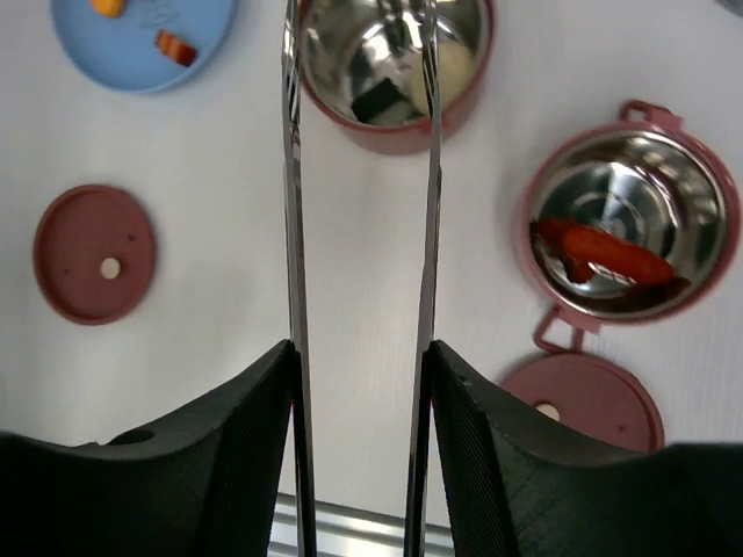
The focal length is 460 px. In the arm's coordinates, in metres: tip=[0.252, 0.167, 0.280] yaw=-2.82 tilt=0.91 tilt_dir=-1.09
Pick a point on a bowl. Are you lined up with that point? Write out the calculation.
Bowl: at (641, 180)
Where the gripper would land if lowered vertically: (423, 311)
Offset right in the image ≈ 0.174 m
Offset up in the image ≈ 0.107 m
Image right, in the arm's axes = (cos(yaw), sin(yaw)) = (cos(-2.82), sin(-2.82)) = (-0.949, -0.316)
Image up, in the arm's axes = (-sin(yaw), cos(yaw)) = (0.316, -0.949)
Move = offset right × image right + offset up × image up = 0.174 × (-0.949, -0.316) + 0.107 × (0.316, -0.949) = (-0.131, -0.157) m
Goal = tip + move = (0.252, 0.167) + (-0.131, -0.157) = (0.121, 0.010) m
Distance to move = √((-0.131)² + (-0.157)²) = 0.204 m
Lined up (within 0.02 m)? 0.204 ≥ 0.02, so no
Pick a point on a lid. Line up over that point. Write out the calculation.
Lid: at (94, 244)
Where the gripper would land if lowered vertically: (423, 311)
Offset right in the image ≈ -0.340 m
Offset up in the image ≈ 0.065 m
Image right, in the arm's axes = (cos(yaw), sin(yaw)) = (cos(-2.82), sin(-2.82)) = (-0.949, -0.316)
Image up, in the arm's axes = (-sin(yaw), cos(yaw)) = (0.316, -0.949)
Move = offset right × image right + offset up × image up = -0.340 × (-0.949, -0.316) + 0.065 × (0.316, -0.949) = (0.343, 0.046) m
Goal = tip + move = (0.252, 0.167) + (0.343, 0.046) = (0.595, 0.213) m
Distance to move = √(0.343² + 0.046²) = 0.346 m
Already lined up (within 0.02 m)? 0.346 ≥ 0.02, so no
